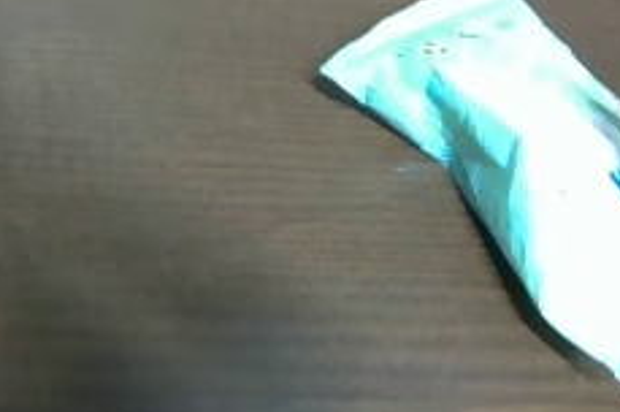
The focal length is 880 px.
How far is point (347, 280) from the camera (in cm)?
23.9
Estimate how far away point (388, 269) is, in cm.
24.4
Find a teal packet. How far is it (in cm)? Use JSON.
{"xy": [610, 220], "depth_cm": 22.9}
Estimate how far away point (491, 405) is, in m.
0.227
